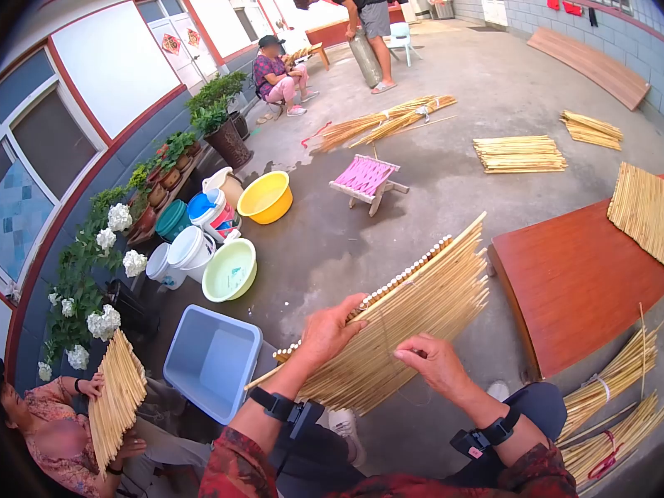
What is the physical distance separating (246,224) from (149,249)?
4.082 ft

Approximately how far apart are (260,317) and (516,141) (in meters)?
1.60

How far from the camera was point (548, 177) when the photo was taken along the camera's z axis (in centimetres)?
88.0

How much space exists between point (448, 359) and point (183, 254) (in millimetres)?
1400

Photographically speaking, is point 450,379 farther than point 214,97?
No

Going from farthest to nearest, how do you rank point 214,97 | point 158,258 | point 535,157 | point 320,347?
point 214,97
point 158,258
point 535,157
point 320,347

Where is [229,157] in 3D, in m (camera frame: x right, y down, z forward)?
(-0.945, -0.828, 2.095)

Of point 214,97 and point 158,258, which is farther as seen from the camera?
point 214,97

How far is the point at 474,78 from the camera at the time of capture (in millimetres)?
1564

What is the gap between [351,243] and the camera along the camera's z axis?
45.10 inches

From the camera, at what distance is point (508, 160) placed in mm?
999

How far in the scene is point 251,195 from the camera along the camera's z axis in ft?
4.81

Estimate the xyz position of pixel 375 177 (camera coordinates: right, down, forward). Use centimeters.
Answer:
(19.0, -31.4, 108.4)

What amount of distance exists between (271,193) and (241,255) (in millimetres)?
388

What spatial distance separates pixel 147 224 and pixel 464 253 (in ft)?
6.49

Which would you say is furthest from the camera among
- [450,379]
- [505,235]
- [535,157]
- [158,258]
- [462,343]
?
[158,258]

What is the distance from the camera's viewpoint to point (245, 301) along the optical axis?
1210mm

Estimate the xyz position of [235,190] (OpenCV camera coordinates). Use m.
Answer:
(-0.645, -0.387, 1.587)

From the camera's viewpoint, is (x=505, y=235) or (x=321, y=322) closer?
(x=321, y=322)

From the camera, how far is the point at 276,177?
1418mm

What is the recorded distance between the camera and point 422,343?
0.33 m

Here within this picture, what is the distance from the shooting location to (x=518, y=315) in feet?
1.83

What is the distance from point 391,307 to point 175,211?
5.629 ft
